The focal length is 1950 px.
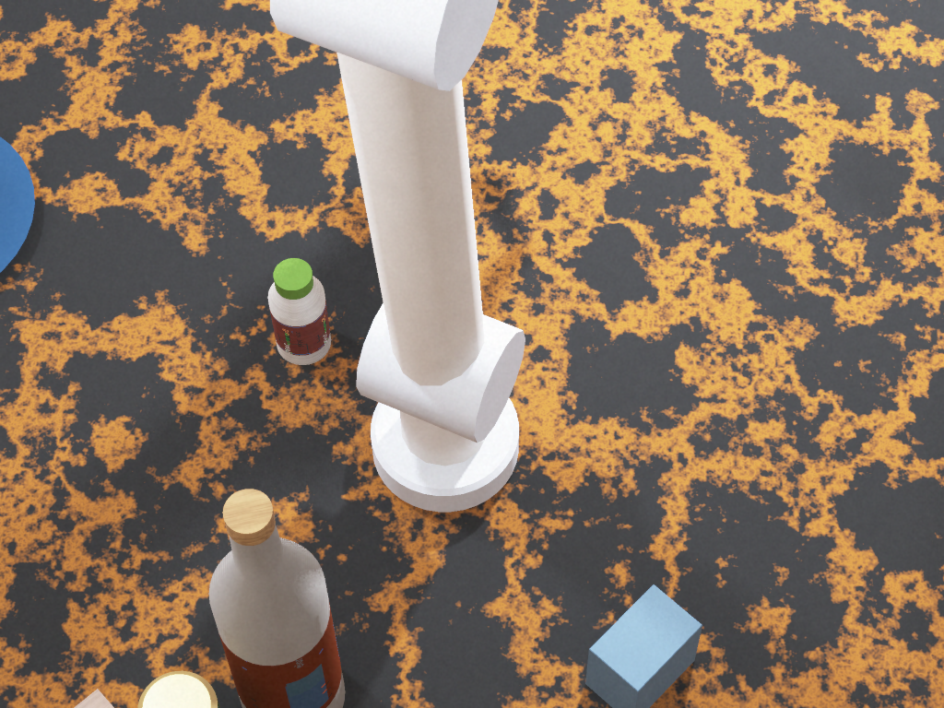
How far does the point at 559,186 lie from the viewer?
1660mm

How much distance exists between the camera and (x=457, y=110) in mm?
1104

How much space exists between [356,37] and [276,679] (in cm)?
49.1

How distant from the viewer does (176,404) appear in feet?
5.100

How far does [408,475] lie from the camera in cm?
148.0

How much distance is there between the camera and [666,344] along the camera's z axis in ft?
5.176

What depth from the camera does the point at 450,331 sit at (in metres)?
1.307

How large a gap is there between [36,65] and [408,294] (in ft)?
2.063

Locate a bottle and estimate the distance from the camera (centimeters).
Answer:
(299, 312), 151.0 centimeters

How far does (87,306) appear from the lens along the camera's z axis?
1.603 m

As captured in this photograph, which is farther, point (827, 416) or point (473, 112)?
point (473, 112)

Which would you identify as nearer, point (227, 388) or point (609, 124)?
point (227, 388)

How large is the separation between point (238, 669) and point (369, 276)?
1.376 ft

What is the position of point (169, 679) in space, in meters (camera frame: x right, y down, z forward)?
(-0.201, 0.216, 1.291)

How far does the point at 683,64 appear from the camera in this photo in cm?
172.7

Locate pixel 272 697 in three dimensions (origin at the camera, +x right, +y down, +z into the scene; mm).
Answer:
(-136, 234, 1328)

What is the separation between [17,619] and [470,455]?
0.362 metres
